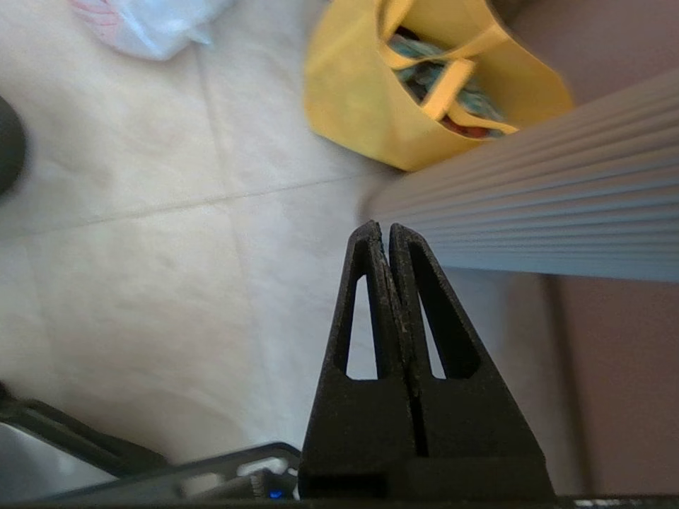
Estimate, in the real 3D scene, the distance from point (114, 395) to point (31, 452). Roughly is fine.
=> 20 centimeters
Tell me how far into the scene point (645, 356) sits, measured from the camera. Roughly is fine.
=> 71 centimeters
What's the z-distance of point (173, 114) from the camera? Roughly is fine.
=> 73 centimeters
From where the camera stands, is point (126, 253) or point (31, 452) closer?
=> point (31, 452)
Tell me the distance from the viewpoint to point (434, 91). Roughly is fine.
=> 53 centimeters
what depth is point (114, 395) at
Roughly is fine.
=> 72 centimeters
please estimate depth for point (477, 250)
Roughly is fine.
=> 52 centimeters
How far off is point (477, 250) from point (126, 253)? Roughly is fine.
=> 53 centimeters
